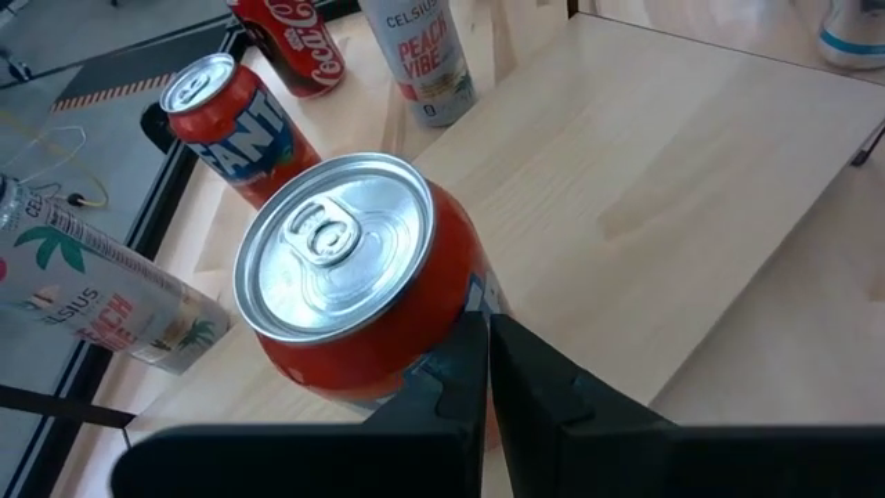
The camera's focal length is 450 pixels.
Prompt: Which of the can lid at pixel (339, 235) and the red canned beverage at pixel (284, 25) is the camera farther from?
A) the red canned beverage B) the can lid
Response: A)

